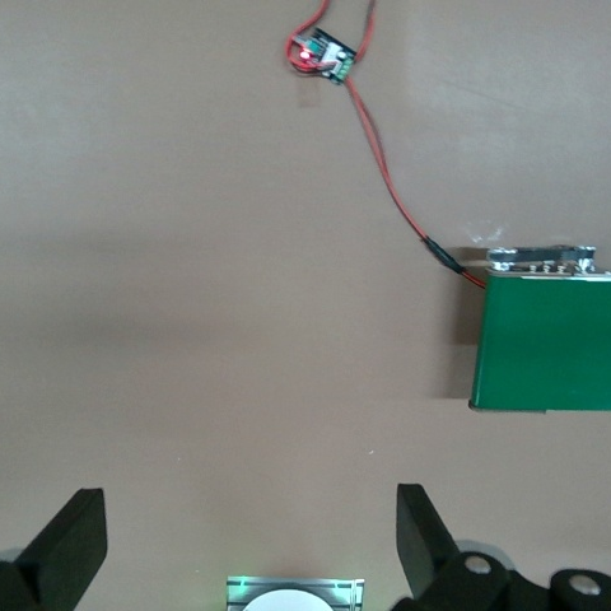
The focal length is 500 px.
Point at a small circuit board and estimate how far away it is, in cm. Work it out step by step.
Location: (322, 50)
Endpoints: (303, 41), (348, 69)
Size in the image = √((348 - 303)² + (69 - 41)²) = 53 px
Physical size ≈ 5.3 cm
Depth = focal length × physical size / size in the image = 500 × 5.3 / 53 = 50.0 cm
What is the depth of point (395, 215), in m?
0.550
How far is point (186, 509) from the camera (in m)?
0.665
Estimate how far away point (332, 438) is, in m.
0.632
